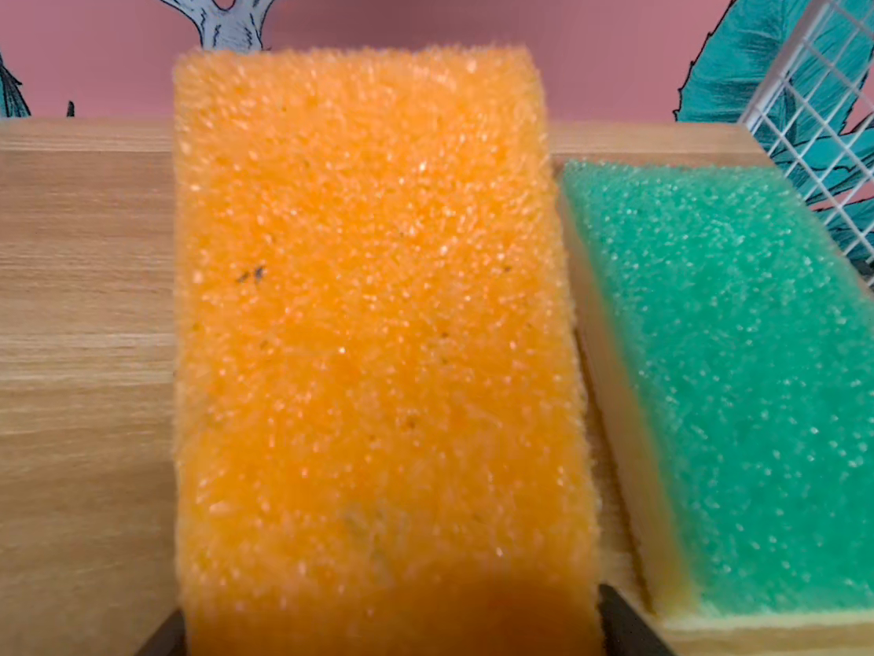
The side-to-side move that centers the gripper on the light green sponge at column 802, row 411 is 0.086 m right.
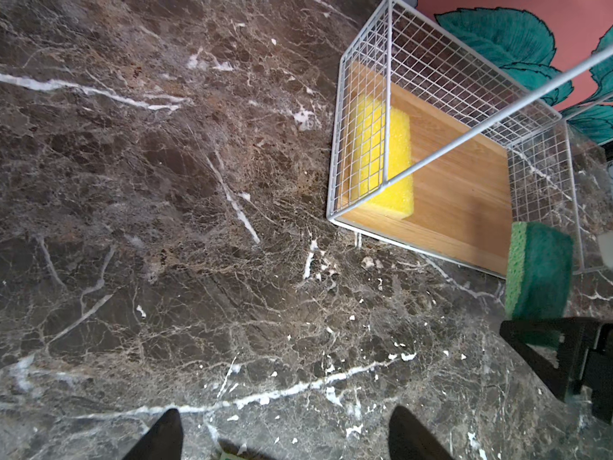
The side-to-side move that centers the gripper on the green sponge at column 538, row 268 is 0.253 m right.
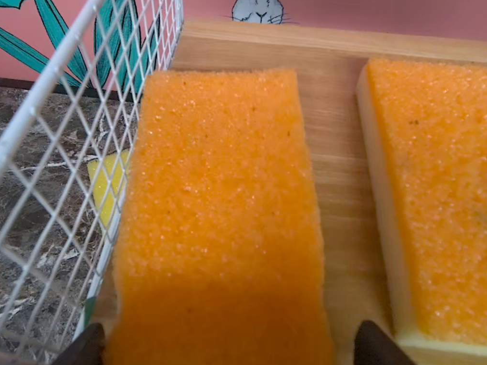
The side-to-side move that centers the gripper on the orange sponge at column 220, row 226 is 0.003 m left.
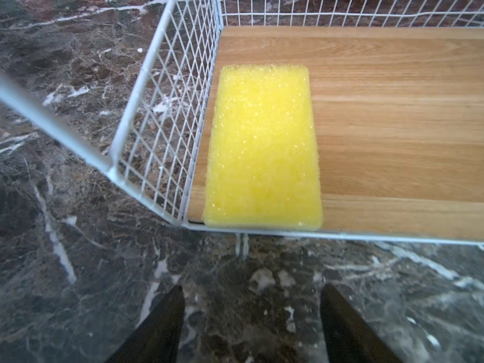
The side-to-side move that centers the gripper on the yellow sponge is 0.009 m right.
